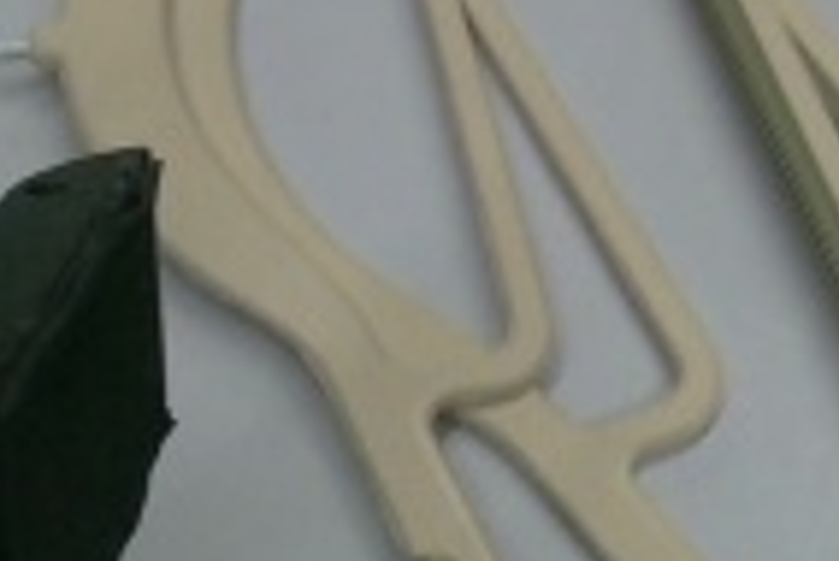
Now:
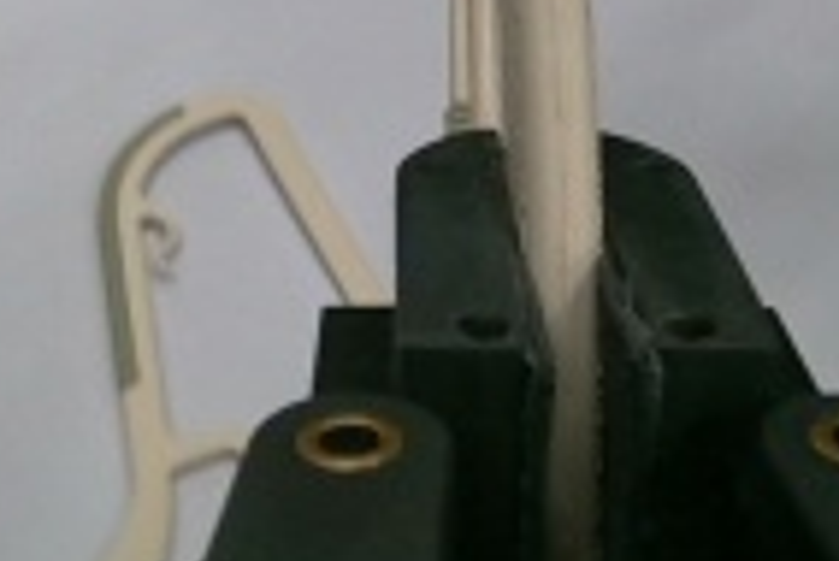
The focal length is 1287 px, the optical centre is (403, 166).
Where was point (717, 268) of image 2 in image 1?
on the gripper
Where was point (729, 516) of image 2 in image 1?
on the gripper
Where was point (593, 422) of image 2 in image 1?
on the gripper
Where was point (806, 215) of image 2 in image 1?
out of view
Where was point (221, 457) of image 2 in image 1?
out of view
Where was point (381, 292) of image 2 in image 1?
out of view
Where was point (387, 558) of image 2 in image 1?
on the gripper
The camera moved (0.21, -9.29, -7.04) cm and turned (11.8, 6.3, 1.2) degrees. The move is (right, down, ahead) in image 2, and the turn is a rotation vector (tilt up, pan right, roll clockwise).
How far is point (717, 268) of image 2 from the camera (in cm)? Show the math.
Same point in image 1: it moves with the camera, so can't triangulate
Depth ≈ 8.7 cm
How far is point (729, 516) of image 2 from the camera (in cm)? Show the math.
Same point in image 1: it moves with the camera, so can't triangulate
Depth ≈ 7.9 cm
